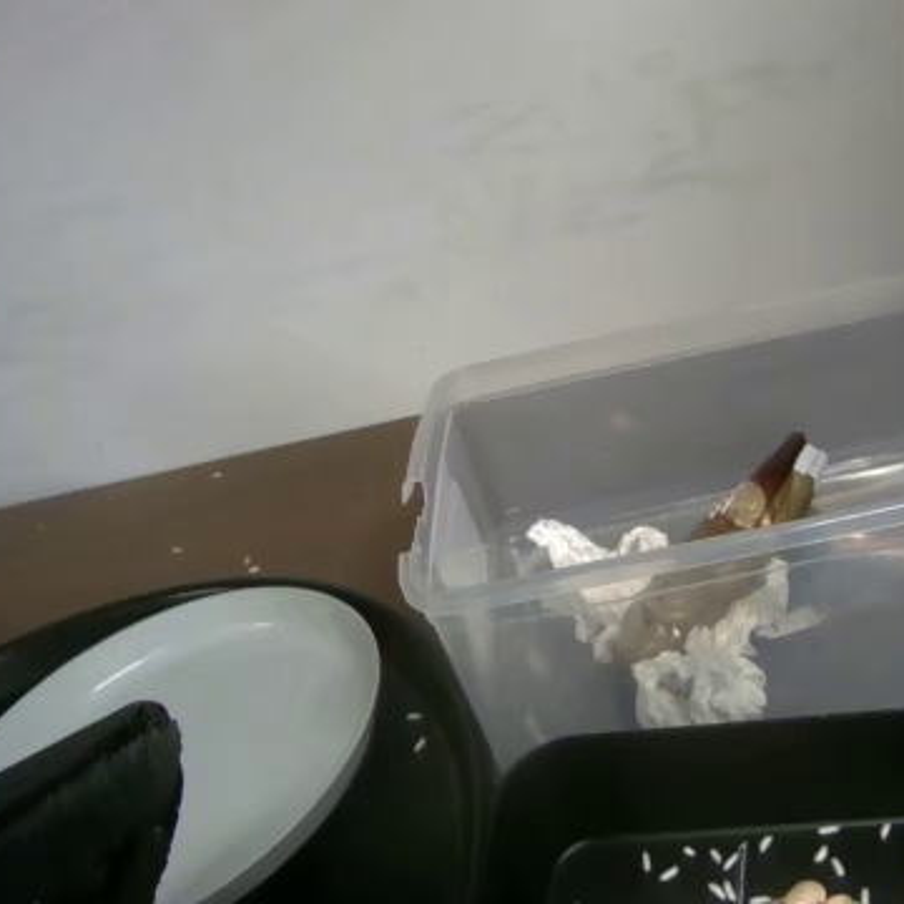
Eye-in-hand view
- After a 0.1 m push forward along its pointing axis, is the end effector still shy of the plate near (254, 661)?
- yes
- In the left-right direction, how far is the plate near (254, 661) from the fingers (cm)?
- 15.0 cm to the left
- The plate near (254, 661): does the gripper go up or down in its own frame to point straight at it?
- down
